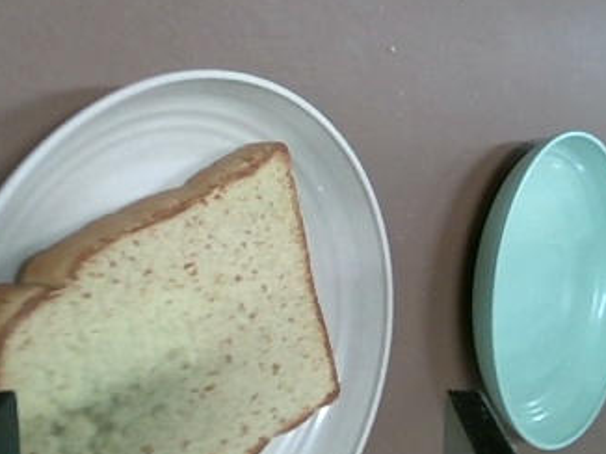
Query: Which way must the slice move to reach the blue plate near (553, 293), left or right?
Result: right
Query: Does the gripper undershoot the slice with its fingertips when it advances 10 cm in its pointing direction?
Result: no
